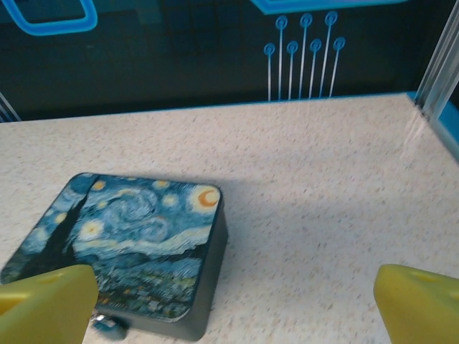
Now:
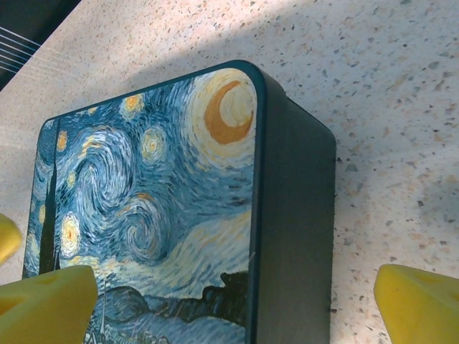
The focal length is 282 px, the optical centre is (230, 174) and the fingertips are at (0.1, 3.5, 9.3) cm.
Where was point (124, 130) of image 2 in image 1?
[154, 191]
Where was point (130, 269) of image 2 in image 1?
[142, 244]
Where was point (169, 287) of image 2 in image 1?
[166, 250]
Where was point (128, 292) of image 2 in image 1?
[136, 254]
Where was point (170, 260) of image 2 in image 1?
[169, 240]
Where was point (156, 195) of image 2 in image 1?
[168, 217]
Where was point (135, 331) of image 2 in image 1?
[139, 269]
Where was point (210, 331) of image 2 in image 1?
[184, 263]
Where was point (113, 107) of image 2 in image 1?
[148, 181]
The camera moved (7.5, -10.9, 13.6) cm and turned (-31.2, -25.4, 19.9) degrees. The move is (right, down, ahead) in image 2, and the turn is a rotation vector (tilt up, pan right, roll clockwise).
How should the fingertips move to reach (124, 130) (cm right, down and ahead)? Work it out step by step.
Match in image 1: (154, 191)
Lens distortion: small
Without the rotation = (154, 191) rotated by (31.2, 25.4, -19.9) degrees = (263, 33)
Disparity in x = 263 − 124 = 139 px
Pixels from centre = 263 − 230 = 33 px
Depth = (focal length × move right − pixels from centre × move ahead) ÷ disparity = (282 × 7.5 − 33 × 13.6) ÷ 139 = (2115 − 448.8) ÷ 139 = 1666.2 ÷ 139 = 12.0 cm
Right of the camera = (x − centre x) × depth ÷ focal length = (124 − 230) × 12.0 ÷ 282 = -4.5 cm
Down from the camera = (y − centre y) × depth ÷ focal length = (130 − 174) × 12.0 ÷ 282 = -1.9 cm
From the fingertips = (right, down, depth) − fingertips = (-4.5, -1.9, 12.0) − (0.1, 3.5, 9.3) = (-4.6, -5.4, 2.7) cm
Between the fingers? no
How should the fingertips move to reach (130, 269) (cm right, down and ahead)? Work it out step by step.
Match in image 1: (142, 244)
Lens distortion: small
Without the rotation = (142, 244) rotated by (31.2, 25.4, -19.9) degrees = (272, 90)
Disparity in y = 90 − 269 = -179 px
Pixels from centre = 90 − 174 = -84 px
Depth = (focal length × move down − pixels from centre × move ahead) ÷ disparity = (282 × (-10.9) − (-84) × 13.6) ÷ (-179) = (-3073.8 − (-1142.4)) ÷ (-179) = -1931.4 ÷ (-179) = 10.8 cm
Right of the camera = (x − centre x) × depth ÷ focal length = (130 − 230) × 10.8 ÷ 282 = -3.8 cm
Down from the camera = (y − centre y) × depth ÷ focal length = (269 − 174) × 10.8 ÷ 282 = 3.6 cm
From the fingertips = (right, down, depth) − fingertips = (-3.8, 3.6, 10.8) − (0.1, 3.5, 9.3) = (-3.9, 0.1, 1.5) cm
Between the fingers? maybe
